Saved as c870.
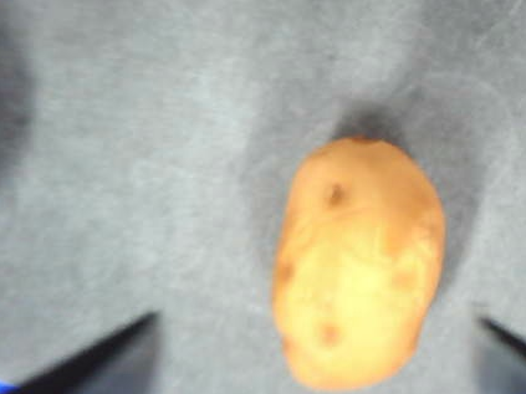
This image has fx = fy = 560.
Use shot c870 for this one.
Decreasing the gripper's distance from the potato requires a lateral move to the right.
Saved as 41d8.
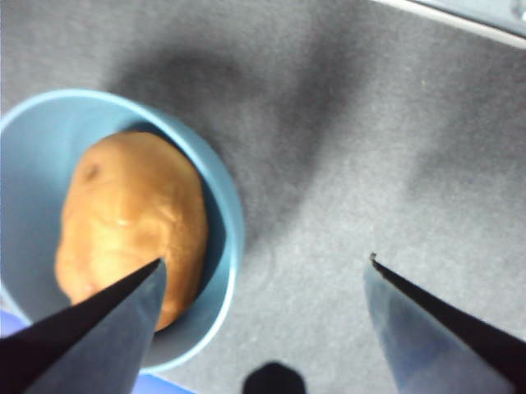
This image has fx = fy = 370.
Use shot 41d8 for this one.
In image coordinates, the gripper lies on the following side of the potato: right.
